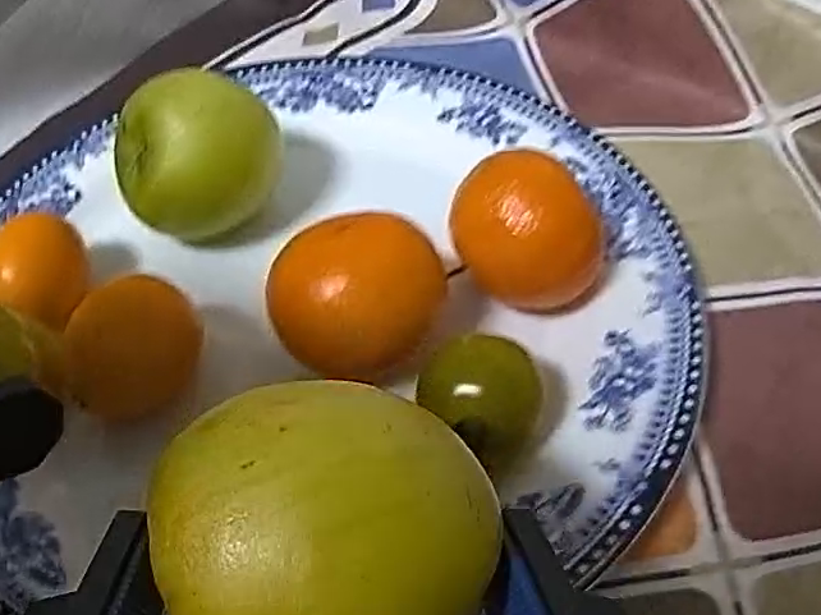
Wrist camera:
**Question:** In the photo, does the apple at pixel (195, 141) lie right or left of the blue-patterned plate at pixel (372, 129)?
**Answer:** left

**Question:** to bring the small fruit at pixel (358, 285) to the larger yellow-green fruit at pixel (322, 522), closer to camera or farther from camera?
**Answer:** closer

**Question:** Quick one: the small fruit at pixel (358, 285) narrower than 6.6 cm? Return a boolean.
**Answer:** true

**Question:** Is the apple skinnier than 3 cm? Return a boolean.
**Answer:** false

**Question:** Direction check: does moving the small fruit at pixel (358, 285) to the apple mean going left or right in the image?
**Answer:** left

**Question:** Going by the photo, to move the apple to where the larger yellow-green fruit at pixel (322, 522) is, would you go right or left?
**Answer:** right

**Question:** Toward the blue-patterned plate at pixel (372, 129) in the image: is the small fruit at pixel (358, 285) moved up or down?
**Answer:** up

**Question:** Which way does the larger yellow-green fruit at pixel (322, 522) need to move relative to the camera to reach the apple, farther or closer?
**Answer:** farther

